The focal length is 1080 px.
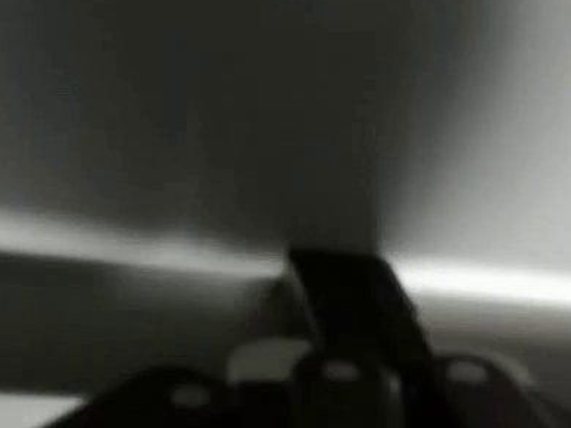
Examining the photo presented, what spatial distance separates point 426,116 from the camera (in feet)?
0.595

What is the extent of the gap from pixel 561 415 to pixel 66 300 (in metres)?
0.066

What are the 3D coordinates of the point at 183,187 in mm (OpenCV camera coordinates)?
(-15, -4, 160)

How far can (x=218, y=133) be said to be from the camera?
163mm

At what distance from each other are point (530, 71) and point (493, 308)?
4.1 centimetres

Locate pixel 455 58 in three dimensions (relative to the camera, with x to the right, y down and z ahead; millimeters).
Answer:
(27, -26, 185)

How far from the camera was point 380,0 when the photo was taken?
0.590 feet

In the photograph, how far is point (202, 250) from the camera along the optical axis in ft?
0.526

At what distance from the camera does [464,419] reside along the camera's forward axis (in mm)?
124

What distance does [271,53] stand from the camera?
0.169 meters

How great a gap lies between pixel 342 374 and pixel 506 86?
78 mm

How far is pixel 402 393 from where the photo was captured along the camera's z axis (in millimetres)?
135

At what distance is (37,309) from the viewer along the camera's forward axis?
0.485ft

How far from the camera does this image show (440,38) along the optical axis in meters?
0.185

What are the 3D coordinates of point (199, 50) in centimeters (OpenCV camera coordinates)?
(-1.3, -2.5, 16.3)

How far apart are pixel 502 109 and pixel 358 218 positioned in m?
0.034

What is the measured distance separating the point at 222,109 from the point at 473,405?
0.201 ft
